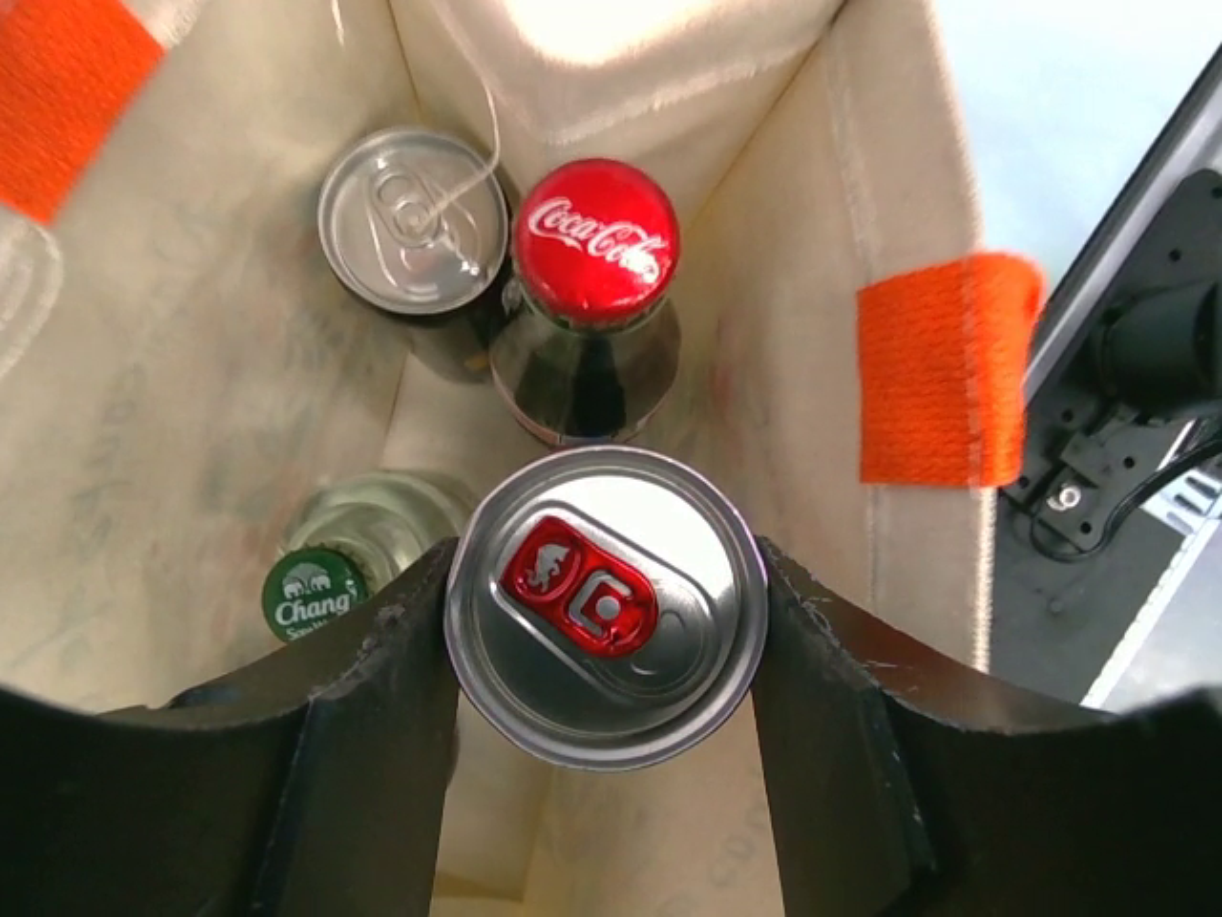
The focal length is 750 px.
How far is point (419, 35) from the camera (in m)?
0.164
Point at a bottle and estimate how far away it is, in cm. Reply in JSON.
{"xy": [587, 230], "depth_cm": 11.9}
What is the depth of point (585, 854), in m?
0.299
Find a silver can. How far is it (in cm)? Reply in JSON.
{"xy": [608, 593], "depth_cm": 11.7}
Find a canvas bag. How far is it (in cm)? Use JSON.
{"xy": [197, 373], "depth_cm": 20.2}
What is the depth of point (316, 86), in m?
0.177
